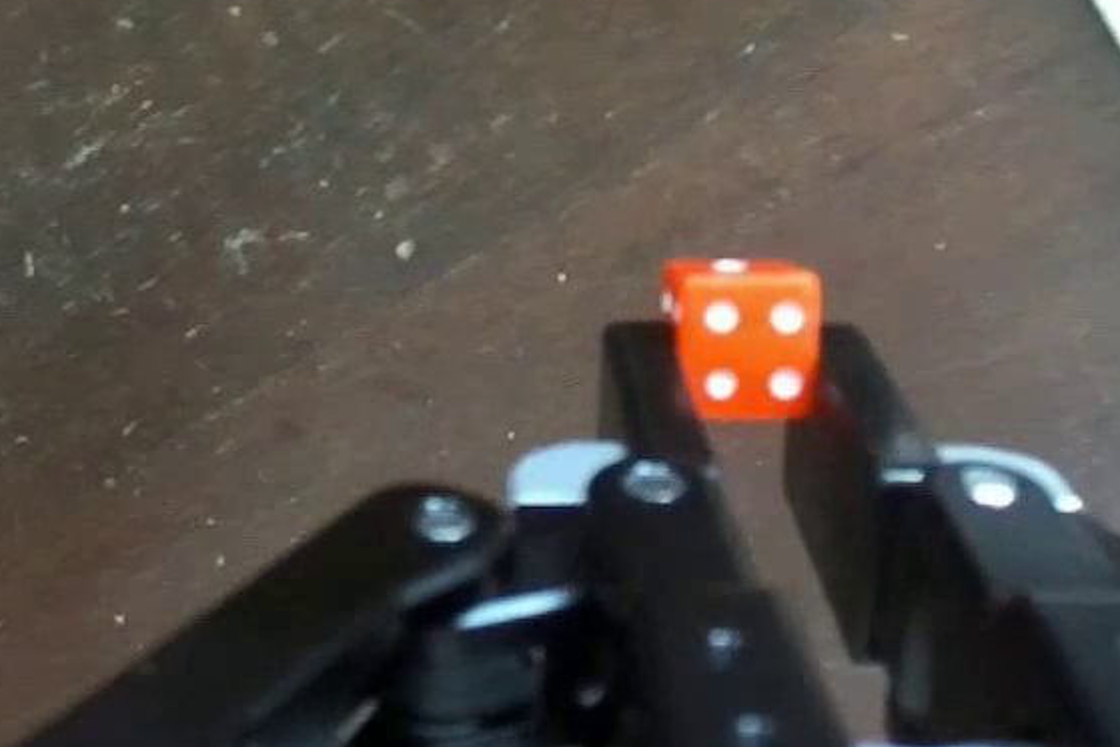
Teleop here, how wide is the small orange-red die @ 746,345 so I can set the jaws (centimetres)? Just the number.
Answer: 1.5
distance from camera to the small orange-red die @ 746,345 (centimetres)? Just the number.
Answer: 16.1
